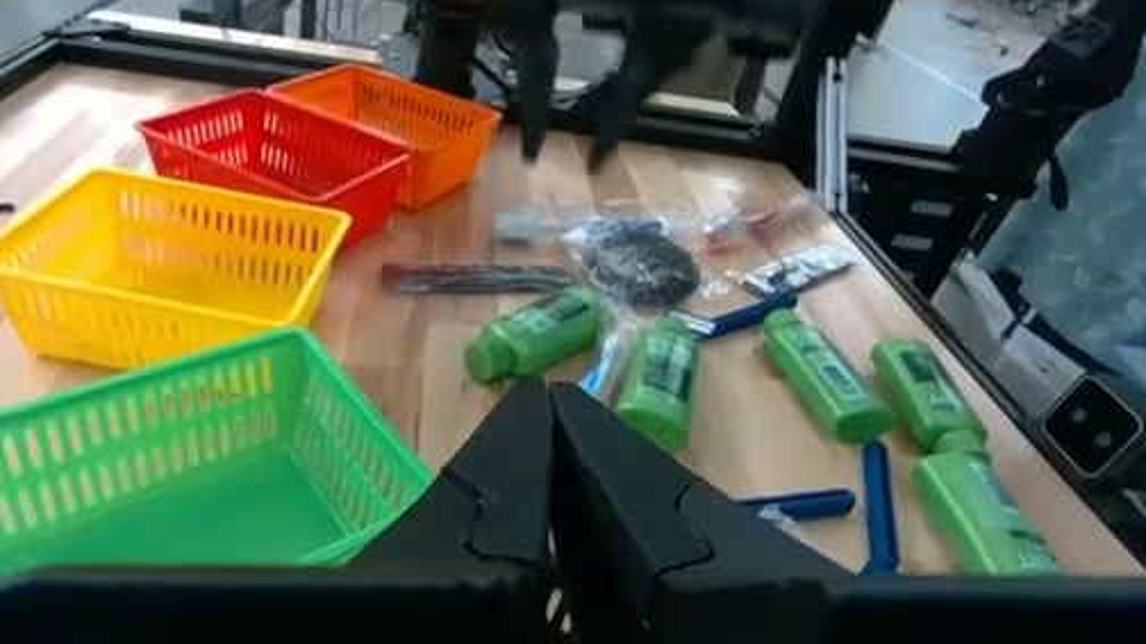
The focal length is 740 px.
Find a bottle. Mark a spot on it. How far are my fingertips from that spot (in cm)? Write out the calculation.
Where the fingertips would meet: at (545, 429), depth ≈ 11.0 cm
Bottle: at (853, 417), depth ≈ 40.2 cm
Ahead = object depth − fingertip depth = 40.2 − 11.0 = 29.2 cm
Right of the fingertips ≈ 19.7 cm
Down from the fingertips ≈ 4.5 cm
Distance = √(ahead² + right² + down²) = √(29.2² + 19.7² + 4.5²) = 35.5 cm
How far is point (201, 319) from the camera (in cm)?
33.6
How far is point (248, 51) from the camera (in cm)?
77.2
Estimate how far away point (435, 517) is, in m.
0.066
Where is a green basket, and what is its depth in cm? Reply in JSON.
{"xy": [223, 456], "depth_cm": 32.4}
